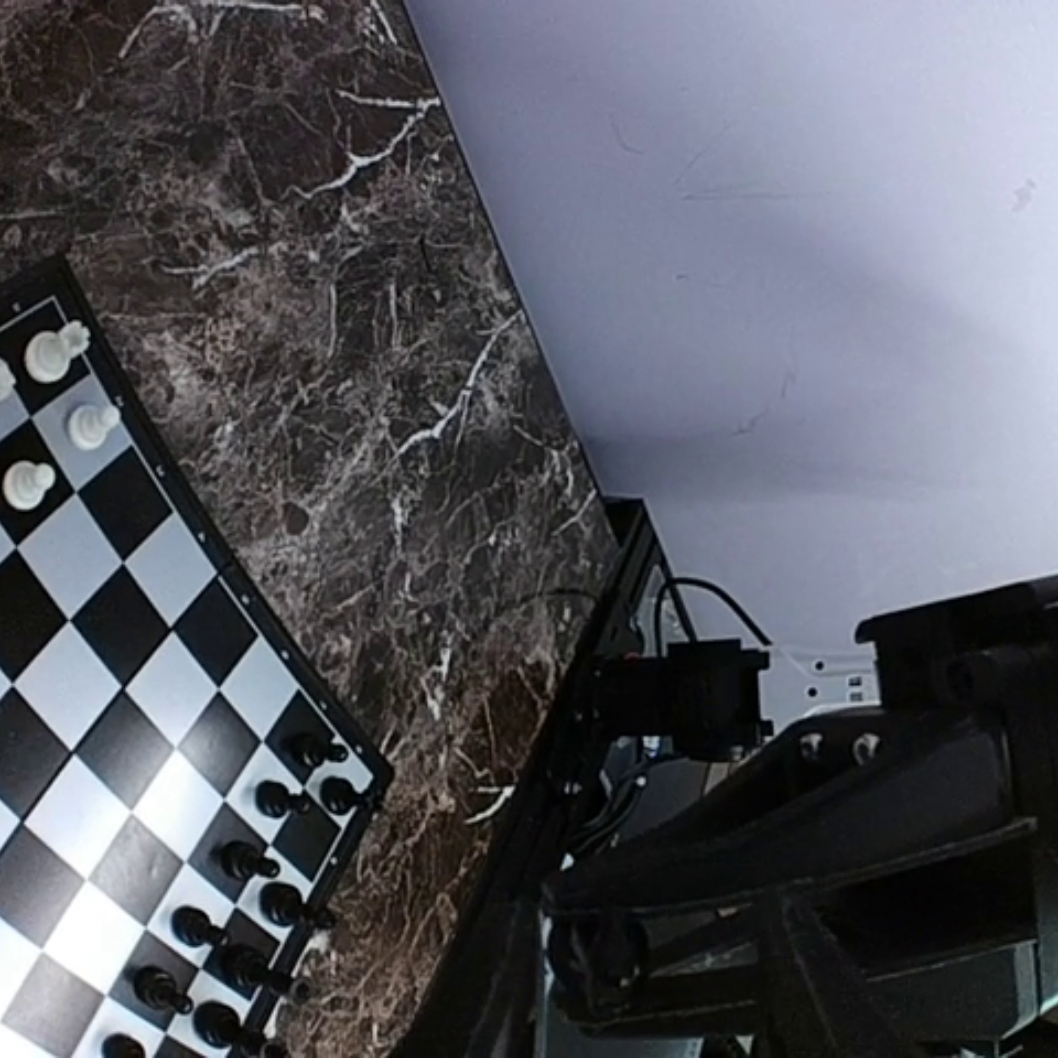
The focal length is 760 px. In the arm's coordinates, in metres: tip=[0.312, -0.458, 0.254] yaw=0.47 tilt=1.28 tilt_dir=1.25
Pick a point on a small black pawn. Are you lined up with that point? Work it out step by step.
Small black pawn: at (155, 986)
Going straight down, the gripper lands at: (651, 932)
Error right in the image ~ 0.054 m (as if seen from straight overhead; perspective puts the point's pixel left of the landing spot)
Error up in the image ~ -0.068 m
Image right, in the arm's axes = (cos(yaw), sin(yaw)) = (cos(0.47), sin(0.47)) = (0.892, 0.453)
Image up, in the arm's axes = (-sin(yaw), cos(yaw)) = (-0.453, 0.892)
Move = error right * image right + error up * image up = 0.054 * (0.892, 0.453) + (-0.068) * (-0.453, 0.892) = (0.079, -0.036) m
New position = tip + move = (0.312, -0.458) + (0.079, -0.036) = (0.391, -0.494) m
Distance to move = sqrt(0.079**2 + (-0.036)**2) = 0.087 m
Lined up (within 0.02 m)? 0.087 >= 0.02, so no
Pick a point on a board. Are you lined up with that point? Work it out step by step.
Board: at (131, 684)
Going straight down, the gripper lands at: (651, 932)
Error right in the image ~ 0.045 m (as if seen from straight overhead; perspective puts the point's pixel left of the landing spot)
Error up in the image ~ 0.044 m
Image right, in the arm's axes = (cos(yaw), sin(yaw)) = (cos(0.47), sin(0.47)) = (0.892, 0.453)
Image up, in the arm's axes = (-sin(yaw), cos(yaw)) = (-0.453, 0.892)
Move = error right * image right + error up * image up = 0.045 * (0.892, 0.453) + 0.044 * (-0.453, 0.892) = (0.020, 0.060) m
New position = tip + move = (0.312, -0.458) + (0.020, 0.060) = (0.332, -0.398) m
Distance to move = sqrt(0.020**2 + 0.060**2) = 0.063 m
Lined up (within 0.02 m)? 0.063 >= 0.02, so no
